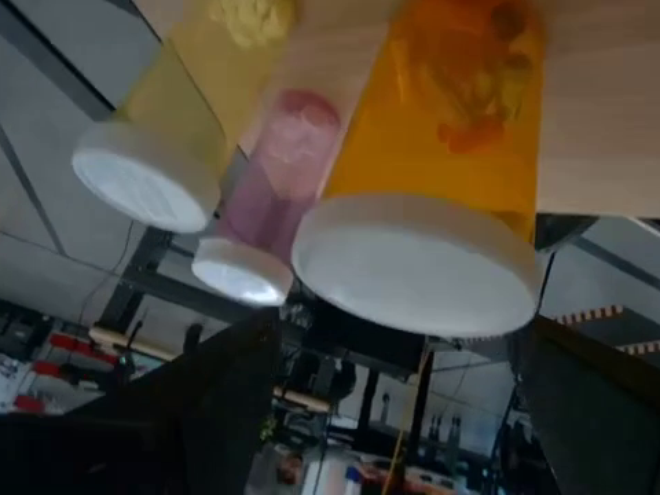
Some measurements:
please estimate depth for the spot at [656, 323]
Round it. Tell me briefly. 2.2m.
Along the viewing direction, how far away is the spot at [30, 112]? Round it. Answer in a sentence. It's roughly 2.1m from the lens.
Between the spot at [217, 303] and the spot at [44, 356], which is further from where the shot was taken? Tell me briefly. The spot at [44, 356], I'd say.
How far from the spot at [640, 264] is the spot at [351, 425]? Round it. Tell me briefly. Around 1.8m.
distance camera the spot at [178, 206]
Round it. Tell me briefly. About 0.1m from the camera.
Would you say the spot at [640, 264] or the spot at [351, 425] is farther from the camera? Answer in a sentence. My answer is the spot at [351, 425].
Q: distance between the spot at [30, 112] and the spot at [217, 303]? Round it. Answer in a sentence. I'd say 1.2m.
